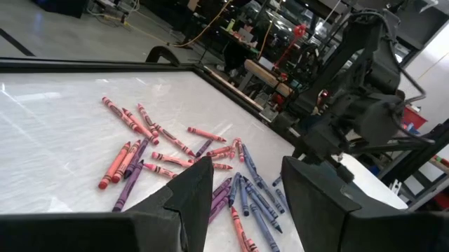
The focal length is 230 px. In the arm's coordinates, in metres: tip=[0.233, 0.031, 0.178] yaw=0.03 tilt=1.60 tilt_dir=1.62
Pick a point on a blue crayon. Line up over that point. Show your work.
Blue crayon: at (267, 234)
Where the gripper would land: below the picture
Gap right in the picture ≈ 0.144 m
Gap up in the picture ≈ 0.158 m
Picture right, in the arm's axes = (cos(yaw), sin(yaw)) = (cos(0.03), sin(0.03)) = (1.000, 0.030)
Picture up, in the arm's axes = (-sin(yaw), cos(yaw)) = (-0.030, 1.000)
Move = gap right × picture right + gap up × picture up = 0.144 × (1.000, 0.030) + 0.158 × (-0.030, 1.000) = (0.139, 0.162) m
New position = tip + move = (0.233, 0.031) + (0.139, 0.162) = (0.372, 0.193) m
Distance to move = √(0.139² + 0.162²) = 0.213 m
Lined up before the move (within 0.02 m)? 0.213 ≥ 0.02, so no
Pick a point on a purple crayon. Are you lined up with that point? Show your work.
Purple crayon: at (121, 202)
Where the gripper would land: below the picture
Gap right in the picture ≈ -0.049 m
Gap up in the picture ≈ 0.095 m
Picture right, in the arm's axes = (cos(yaw), sin(yaw)) = (cos(0.03), sin(0.03)) = (1.000, 0.030)
Picture up, in the arm's axes = (-sin(yaw), cos(yaw)) = (-0.030, 1.000)
Move = gap right × picture right + gap up × picture up = -0.049 × (1.000, 0.030) + 0.095 × (-0.030, 1.000) = (-0.052, 0.094) m
New position = tip + move = (0.233, 0.031) + (-0.052, 0.094) = (0.181, 0.125) m
Distance to move = √((-0.052)² + 0.094²) = 0.107 m
Lined up (within 0.02 m)? 0.107 ≥ 0.02, so no
